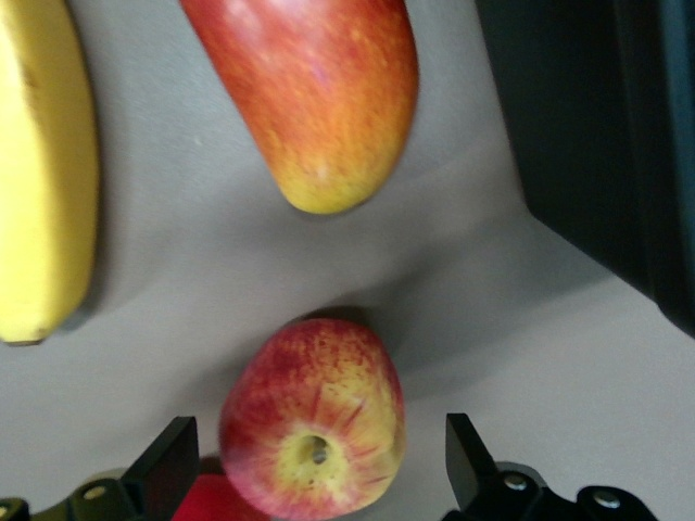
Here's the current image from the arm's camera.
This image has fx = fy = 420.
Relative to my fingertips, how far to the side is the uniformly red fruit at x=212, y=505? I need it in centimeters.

5.1 centimeters to the left.

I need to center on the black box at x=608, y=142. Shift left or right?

Right.

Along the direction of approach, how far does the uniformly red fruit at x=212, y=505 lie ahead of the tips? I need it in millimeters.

17 millimeters.

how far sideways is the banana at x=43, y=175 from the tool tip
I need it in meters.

0.091 meters to the left.

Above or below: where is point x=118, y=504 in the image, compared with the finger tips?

Below.

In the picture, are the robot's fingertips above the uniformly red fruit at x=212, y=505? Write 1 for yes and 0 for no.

1.

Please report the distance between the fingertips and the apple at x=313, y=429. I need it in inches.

0.9 inches.

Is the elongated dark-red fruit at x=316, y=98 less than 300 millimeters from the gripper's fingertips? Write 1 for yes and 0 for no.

1

